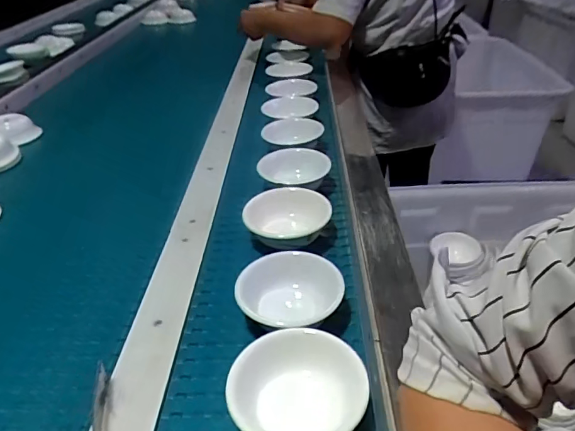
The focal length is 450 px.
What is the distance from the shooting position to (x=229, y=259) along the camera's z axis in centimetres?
58.1

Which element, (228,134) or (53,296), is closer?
(53,296)

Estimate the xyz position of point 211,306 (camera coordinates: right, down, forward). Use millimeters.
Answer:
(-87, 104, 511)

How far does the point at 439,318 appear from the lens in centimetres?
29.9

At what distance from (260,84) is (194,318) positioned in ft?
2.430

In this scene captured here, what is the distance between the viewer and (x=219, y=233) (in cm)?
61.6

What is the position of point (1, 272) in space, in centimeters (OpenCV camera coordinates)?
(-37.2, 7.4, 58.3)

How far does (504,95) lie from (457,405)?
1605mm

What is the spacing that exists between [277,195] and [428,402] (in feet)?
1.246

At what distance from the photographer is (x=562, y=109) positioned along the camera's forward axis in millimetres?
2287

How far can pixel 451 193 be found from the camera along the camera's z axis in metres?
1.018

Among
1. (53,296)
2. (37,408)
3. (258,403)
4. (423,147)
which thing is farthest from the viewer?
(423,147)

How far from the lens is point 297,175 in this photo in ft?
2.308

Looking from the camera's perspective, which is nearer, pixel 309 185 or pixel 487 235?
pixel 309 185

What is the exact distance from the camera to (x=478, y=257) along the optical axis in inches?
39.36

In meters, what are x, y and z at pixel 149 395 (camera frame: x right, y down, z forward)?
(-0.129, 0.168, 0.418)

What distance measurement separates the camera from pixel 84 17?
1795 millimetres

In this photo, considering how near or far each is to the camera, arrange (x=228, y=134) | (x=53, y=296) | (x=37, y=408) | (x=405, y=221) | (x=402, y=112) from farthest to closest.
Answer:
1. (x=402, y=112)
2. (x=405, y=221)
3. (x=228, y=134)
4. (x=53, y=296)
5. (x=37, y=408)

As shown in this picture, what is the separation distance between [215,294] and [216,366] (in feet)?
0.340

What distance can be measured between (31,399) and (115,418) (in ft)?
0.302

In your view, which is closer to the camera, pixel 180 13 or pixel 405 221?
pixel 405 221

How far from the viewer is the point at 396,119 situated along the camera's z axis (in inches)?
47.66

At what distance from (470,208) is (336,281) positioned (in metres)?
0.654
